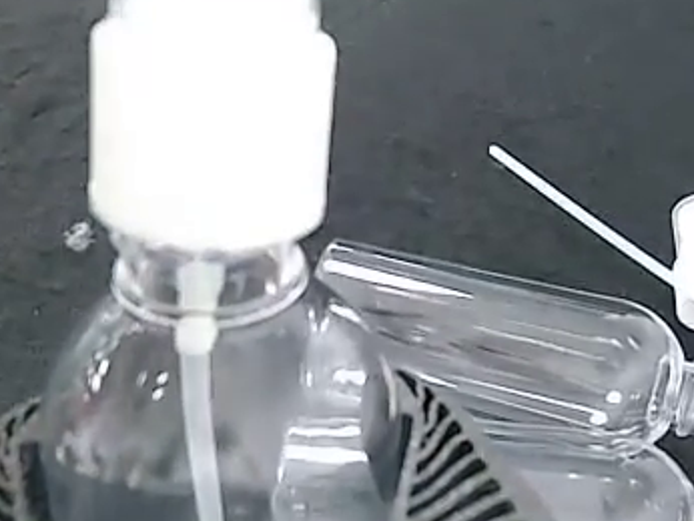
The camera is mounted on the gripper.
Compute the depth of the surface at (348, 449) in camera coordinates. 10.8 centimetres.
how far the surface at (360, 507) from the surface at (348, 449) 0.7 centimetres.
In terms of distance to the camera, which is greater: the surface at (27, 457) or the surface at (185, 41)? The surface at (27, 457).
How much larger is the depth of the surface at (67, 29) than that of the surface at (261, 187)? 29.5 centimetres.
